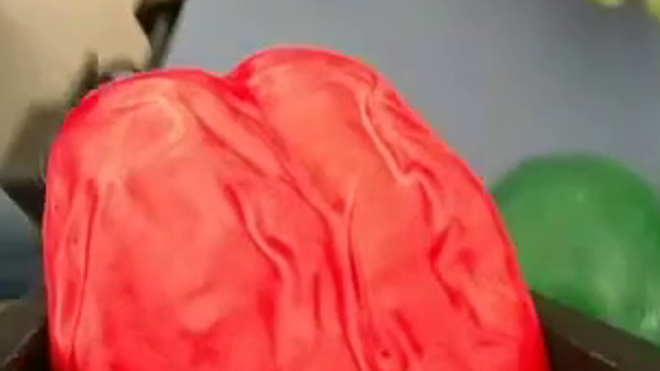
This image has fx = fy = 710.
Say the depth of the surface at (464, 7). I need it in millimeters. around 345 mm
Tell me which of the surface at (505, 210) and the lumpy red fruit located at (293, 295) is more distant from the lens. the surface at (505, 210)
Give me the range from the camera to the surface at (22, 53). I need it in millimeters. around 1939 mm
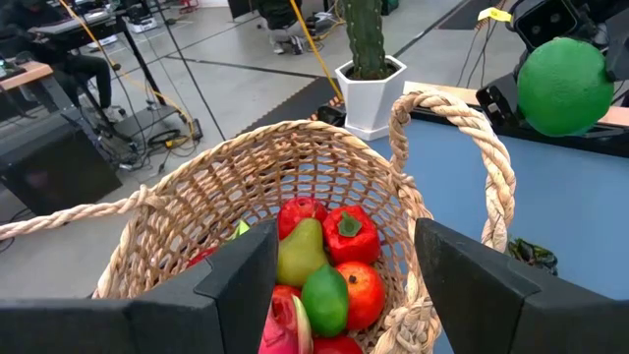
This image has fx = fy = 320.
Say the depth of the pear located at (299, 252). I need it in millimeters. around 385 mm
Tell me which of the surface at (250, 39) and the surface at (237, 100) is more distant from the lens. the surface at (250, 39)
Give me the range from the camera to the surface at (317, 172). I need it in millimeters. around 423 mm
